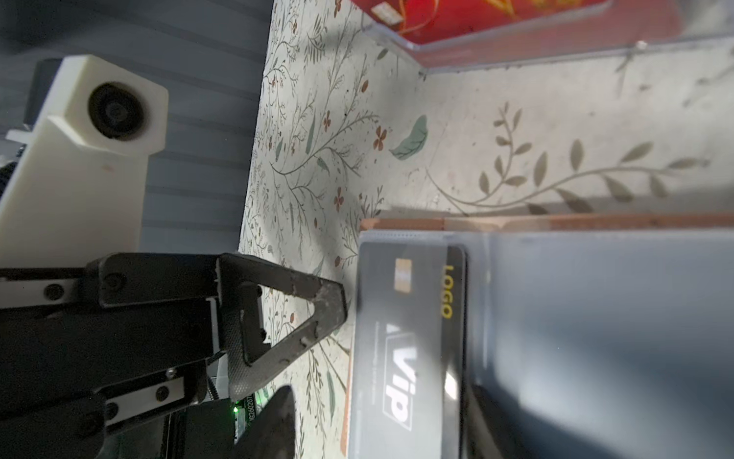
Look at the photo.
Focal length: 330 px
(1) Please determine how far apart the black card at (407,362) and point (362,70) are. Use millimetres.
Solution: ~151 mm.
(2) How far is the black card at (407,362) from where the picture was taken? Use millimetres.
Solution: ~116 mm.
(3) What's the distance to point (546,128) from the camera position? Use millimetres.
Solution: ~85 mm.
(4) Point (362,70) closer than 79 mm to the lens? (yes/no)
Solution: No.
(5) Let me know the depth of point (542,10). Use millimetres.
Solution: ~70 mm.
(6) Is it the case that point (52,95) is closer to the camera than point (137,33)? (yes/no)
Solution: Yes.
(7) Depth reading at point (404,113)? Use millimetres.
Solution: ~148 mm.
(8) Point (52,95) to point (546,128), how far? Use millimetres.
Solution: ~174 mm.
